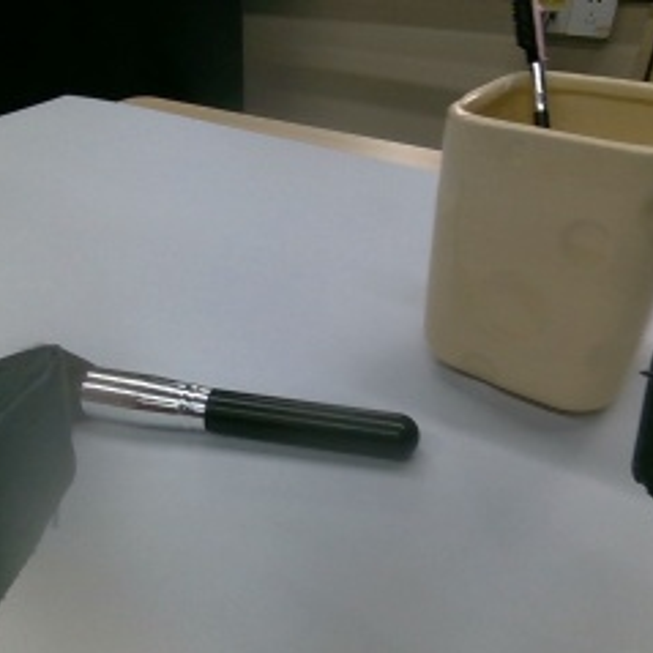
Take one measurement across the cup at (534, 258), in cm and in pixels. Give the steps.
Physical size ≈ 12.8 cm
Edges: (488, 381), (602, 79)
Size in pixels = √((602 - 488)² + (381 - 79)²) = 323 px
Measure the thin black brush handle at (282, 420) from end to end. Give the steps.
Physical size ≈ 7.9 cm
Edges: (205, 409), (416, 439)
Size in pixels = √((416 - 205)² + (439 - 409)²) = 213 px
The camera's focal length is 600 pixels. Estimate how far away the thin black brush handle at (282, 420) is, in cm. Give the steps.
Distance = focal length × physical size / size in pixels = 600 × 7.9 / 213 = 22.3 cm
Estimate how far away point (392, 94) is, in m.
1.56
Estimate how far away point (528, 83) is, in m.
0.24
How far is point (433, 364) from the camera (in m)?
0.26
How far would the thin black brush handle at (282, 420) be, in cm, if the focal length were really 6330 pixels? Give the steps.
Distance = focal length × physical size / size in pixels = 6330 × 7.9 / 213 = 234.8 cm
